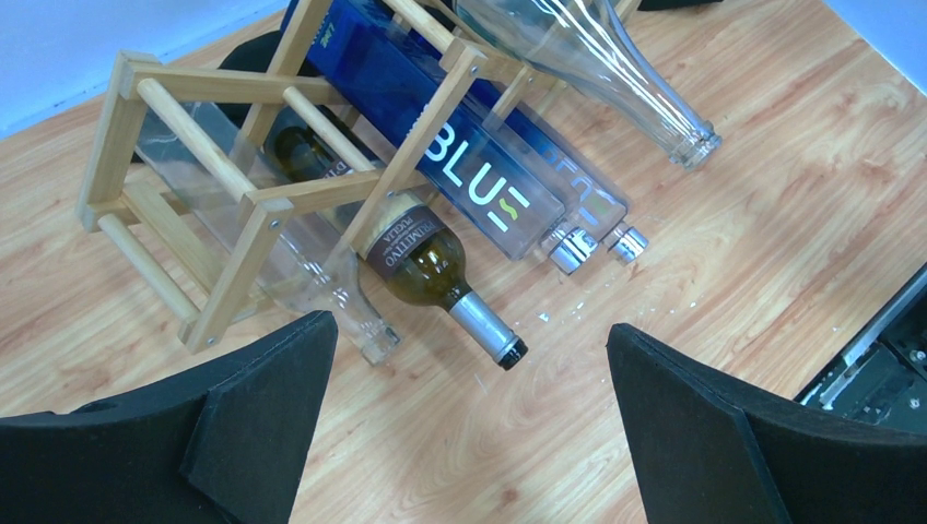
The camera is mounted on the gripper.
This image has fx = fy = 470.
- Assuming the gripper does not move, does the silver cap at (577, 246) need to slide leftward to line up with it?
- yes
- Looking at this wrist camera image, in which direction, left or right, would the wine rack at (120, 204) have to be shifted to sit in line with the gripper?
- right
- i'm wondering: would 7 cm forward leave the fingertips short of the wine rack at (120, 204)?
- yes
